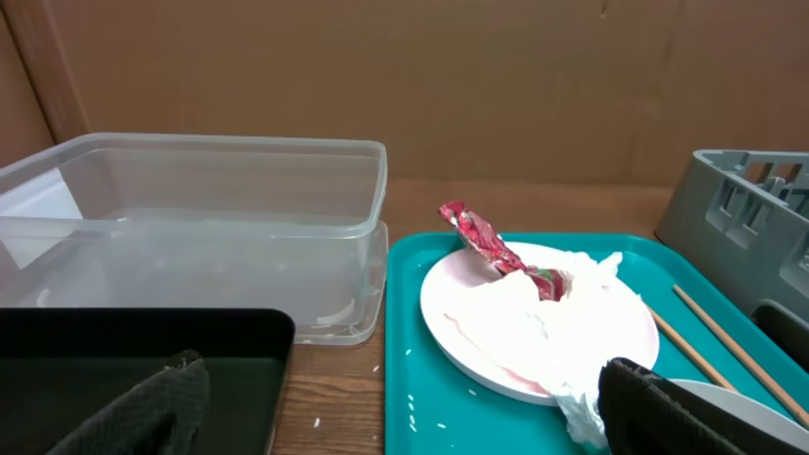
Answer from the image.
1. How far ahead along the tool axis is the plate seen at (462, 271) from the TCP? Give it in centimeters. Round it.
26 cm
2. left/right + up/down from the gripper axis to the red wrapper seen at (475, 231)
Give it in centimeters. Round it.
right 6 cm / down 10 cm
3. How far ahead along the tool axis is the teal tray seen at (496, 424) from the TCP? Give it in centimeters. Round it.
11 cm
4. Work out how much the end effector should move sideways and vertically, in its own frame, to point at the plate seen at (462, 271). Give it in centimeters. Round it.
right 5 cm / down 13 cm
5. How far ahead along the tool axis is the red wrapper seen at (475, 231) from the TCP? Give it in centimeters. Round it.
27 cm
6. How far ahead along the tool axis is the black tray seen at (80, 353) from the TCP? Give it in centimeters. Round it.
16 cm
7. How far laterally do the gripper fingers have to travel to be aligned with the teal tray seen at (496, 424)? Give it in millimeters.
right 60 mm
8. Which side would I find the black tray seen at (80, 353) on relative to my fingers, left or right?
left
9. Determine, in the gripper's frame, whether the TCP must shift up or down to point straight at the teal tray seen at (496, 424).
down
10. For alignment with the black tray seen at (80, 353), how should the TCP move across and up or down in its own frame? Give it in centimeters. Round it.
left 24 cm / down 14 cm
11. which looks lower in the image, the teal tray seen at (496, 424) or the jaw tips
the teal tray seen at (496, 424)
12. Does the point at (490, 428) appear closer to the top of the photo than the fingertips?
no
